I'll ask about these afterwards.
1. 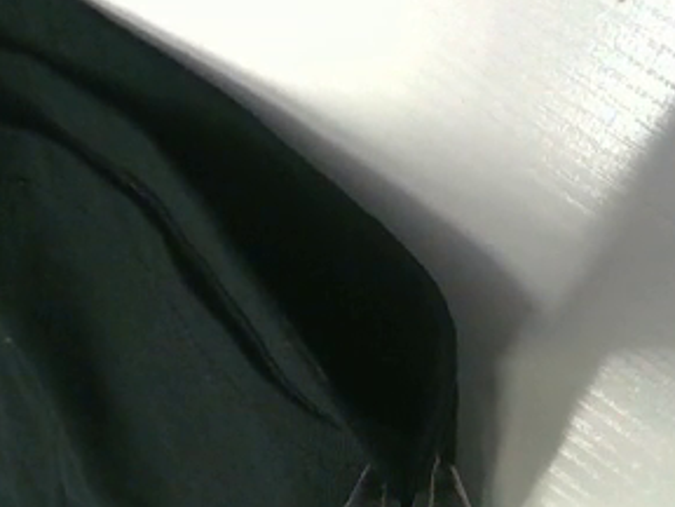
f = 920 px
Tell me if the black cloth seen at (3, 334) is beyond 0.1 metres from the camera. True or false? true
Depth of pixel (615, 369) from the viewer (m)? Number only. 0.14
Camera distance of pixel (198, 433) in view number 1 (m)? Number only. 0.23
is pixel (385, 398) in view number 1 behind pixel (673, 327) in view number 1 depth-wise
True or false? true
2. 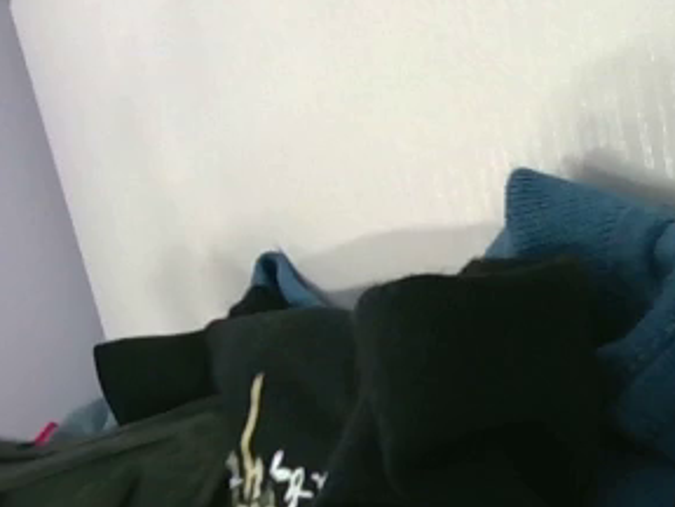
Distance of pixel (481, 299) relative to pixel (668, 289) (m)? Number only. 0.02
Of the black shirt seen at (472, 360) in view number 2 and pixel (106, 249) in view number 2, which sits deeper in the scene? pixel (106, 249) in view number 2
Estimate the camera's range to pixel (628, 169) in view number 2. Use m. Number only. 0.12
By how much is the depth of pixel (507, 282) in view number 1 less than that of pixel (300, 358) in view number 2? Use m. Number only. 0.05
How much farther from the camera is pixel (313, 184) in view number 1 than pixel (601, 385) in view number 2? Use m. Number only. 0.06
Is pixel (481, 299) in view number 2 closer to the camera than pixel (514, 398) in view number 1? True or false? true
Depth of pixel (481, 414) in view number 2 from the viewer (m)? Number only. 0.10
